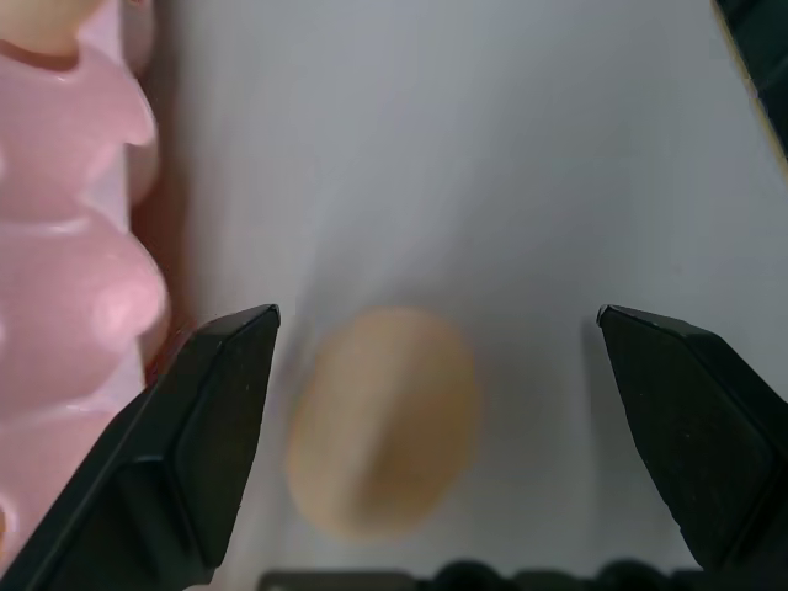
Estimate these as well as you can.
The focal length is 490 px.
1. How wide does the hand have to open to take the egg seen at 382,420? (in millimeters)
41 millimeters
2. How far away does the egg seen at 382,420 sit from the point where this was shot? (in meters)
0.105 meters
